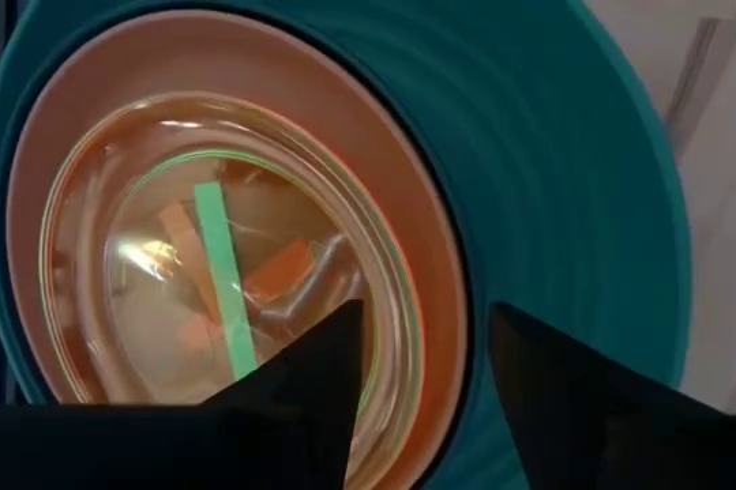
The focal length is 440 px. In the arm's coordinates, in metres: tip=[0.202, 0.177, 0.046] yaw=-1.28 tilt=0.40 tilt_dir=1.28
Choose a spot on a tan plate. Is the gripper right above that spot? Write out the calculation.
Tan plate: at (147, 66)
Spot straight below the gripper: (448, 311)
Gap right in the image ≈ -0.092 m
Gap up in the image ≈ 0.071 m
Image right, in the arm's axes = (cos(yaw), sin(yaw)) = (cos(-1.28), sin(-1.28)) = (0.287, -0.958)
Image up, in the arm's axes = (-sin(yaw), cos(yaw)) = (0.958, 0.287)
Move = gap right × image right + gap up × image up = -0.092 × (0.287, -0.958) + 0.071 × (0.958, 0.287) = (0.042, 0.109) m
New position = tip + move = (0.202, 0.177) + (0.042, 0.109) = (0.244, 0.286) m
Length of the move = √(0.042² + 0.109²) = 0.117 m
Lined up (within 0.02 m)? 0.117 ≥ 0.02, so no
